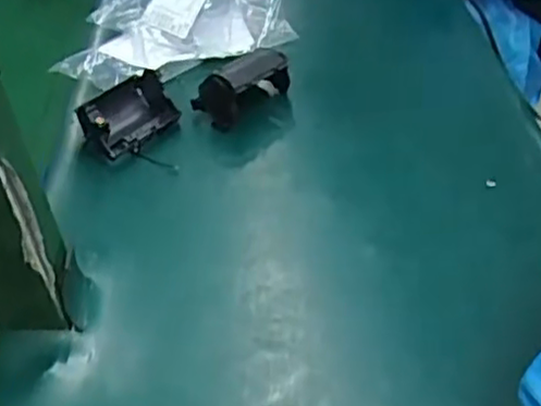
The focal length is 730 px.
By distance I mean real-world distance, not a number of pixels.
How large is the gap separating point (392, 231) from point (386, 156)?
7.1cm

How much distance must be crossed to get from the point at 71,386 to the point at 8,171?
0.127 meters

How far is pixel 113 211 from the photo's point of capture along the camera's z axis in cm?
49.9

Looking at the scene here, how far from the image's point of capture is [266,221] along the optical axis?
19.12 inches

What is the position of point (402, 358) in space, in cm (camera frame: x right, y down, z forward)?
(7.0, 8.3, 40.3)

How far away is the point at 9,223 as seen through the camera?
0.357m

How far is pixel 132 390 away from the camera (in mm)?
393

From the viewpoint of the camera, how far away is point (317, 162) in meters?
0.523

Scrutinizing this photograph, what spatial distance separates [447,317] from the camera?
1.390 feet

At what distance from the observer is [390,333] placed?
1.373ft

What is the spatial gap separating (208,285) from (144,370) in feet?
0.231

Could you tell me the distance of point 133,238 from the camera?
1.561ft

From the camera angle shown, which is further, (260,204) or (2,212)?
(260,204)

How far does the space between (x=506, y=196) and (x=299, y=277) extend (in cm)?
15.3

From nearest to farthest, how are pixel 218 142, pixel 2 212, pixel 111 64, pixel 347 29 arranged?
pixel 2 212
pixel 218 142
pixel 111 64
pixel 347 29

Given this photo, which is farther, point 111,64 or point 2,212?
point 111,64

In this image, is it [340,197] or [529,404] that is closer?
[529,404]

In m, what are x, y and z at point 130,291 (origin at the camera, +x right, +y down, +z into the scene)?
(-0.085, 0.053, 0.443)

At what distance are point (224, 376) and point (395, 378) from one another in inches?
3.53

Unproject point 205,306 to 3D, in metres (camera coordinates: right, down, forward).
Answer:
(-0.039, 0.061, 0.438)

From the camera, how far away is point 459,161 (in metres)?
0.518

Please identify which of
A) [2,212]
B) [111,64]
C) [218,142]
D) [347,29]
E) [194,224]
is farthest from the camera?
[347,29]

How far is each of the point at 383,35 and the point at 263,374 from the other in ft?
1.697
